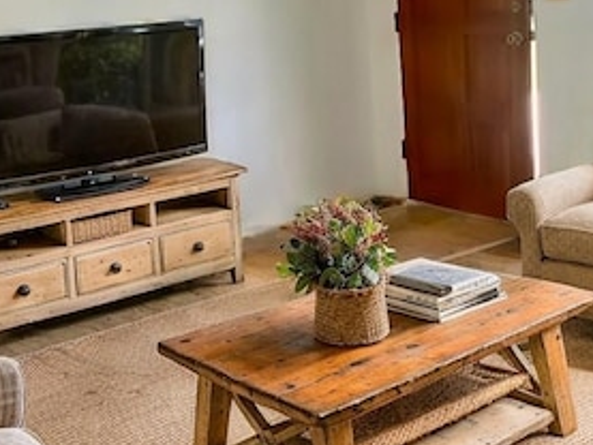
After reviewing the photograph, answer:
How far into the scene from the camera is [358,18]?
228 inches

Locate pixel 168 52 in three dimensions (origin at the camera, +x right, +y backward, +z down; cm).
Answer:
(-57, -457, -76)

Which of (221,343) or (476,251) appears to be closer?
(221,343)

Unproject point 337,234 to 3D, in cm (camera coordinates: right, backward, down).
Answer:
(10, -260, 3)

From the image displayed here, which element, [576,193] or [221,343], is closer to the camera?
[221,343]

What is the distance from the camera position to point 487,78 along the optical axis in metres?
5.22

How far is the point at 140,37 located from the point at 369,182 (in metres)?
1.98

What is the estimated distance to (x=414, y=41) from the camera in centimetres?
560

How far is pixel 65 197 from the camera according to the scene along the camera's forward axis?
427 centimetres

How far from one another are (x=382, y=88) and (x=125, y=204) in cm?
209

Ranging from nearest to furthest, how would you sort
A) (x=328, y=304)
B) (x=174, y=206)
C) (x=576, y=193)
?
(x=328, y=304) → (x=576, y=193) → (x=174, y=206)

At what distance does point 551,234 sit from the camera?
3794 mm

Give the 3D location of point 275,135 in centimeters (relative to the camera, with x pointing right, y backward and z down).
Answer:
(-11, -552, -47)

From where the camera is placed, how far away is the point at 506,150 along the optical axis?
522 centimetres

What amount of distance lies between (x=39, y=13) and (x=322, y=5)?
1648mm

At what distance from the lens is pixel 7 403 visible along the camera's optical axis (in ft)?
8.08

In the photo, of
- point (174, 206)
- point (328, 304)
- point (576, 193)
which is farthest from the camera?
point (174, 206)

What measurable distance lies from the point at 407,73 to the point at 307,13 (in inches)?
26.2

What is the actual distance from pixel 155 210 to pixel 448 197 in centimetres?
185

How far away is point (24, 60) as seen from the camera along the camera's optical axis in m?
4.17

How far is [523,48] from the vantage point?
16.4 feet

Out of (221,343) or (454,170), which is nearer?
(221,343)

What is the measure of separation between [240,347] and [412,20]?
326 centimetres
